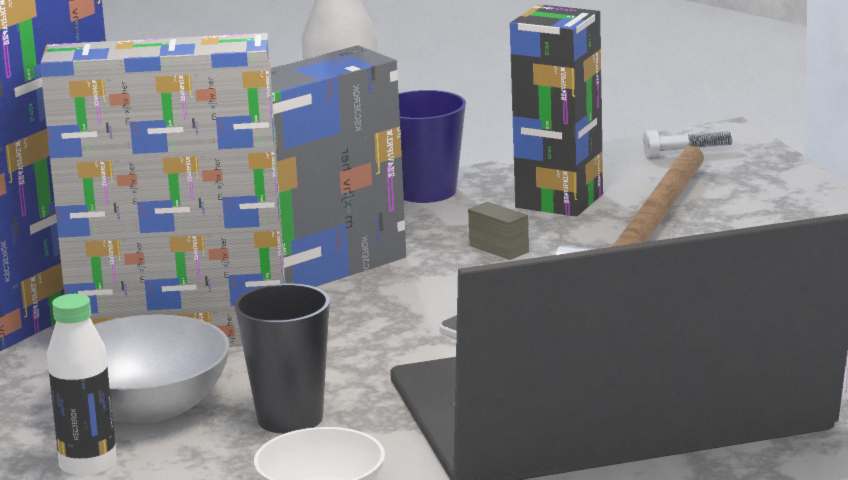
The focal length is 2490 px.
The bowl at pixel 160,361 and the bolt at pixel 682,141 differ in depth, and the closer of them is the bowl.
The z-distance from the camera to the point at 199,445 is two hundred eight centimetres.
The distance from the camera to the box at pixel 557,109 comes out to two hundred forty-nine centimetres.
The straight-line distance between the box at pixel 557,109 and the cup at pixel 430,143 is fourteen centimetres.
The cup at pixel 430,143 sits two hundred fifty-four centimetres from the camera.
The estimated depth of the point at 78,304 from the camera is two hundred centimetres.
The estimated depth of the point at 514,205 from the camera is two hundred fifty-six centimetres.
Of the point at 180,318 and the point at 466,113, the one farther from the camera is the point at 466,113.
